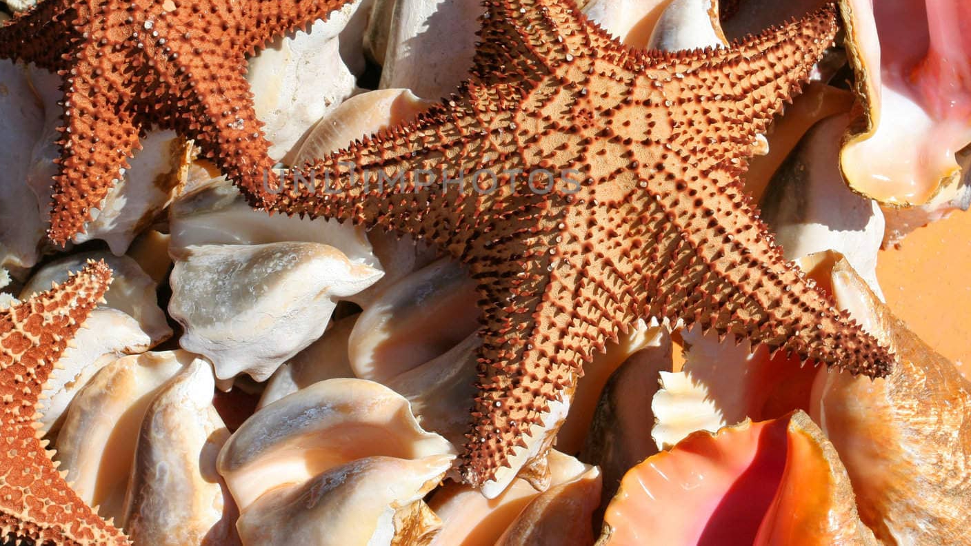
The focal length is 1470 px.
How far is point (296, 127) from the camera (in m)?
0.62
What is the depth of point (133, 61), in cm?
55.5
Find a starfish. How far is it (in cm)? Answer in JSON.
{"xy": [588, 191], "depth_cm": 53.0}
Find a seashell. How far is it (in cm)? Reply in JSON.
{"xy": [323, 438], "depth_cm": 56.2}
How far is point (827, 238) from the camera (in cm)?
60.1
